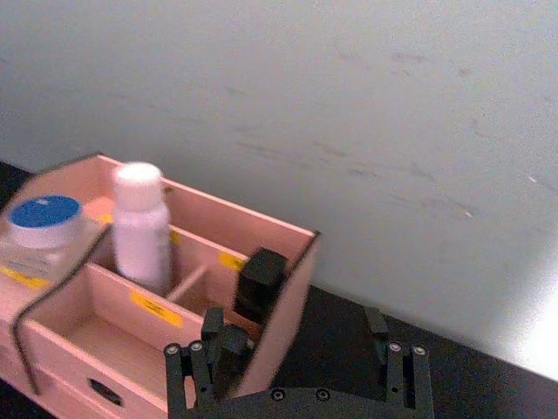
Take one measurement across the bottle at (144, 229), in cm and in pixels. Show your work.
Real span: about 4.1 cm
Opposite edges: (113, 229), (168, 229)
Span in the image = 168 - 113 = 55 px
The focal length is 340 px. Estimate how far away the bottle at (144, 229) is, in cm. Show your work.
Depth = focal length * real span / span in the image = 340 * 4.1 / 55 = 25.3 cm
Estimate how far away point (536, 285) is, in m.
0.356
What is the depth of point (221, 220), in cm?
35.2
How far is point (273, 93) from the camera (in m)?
0.375
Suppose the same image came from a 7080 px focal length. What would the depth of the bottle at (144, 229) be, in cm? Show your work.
Depth = focal length * real span / span in the image = 7080 * 4.1 / 55 = 527.8 cm
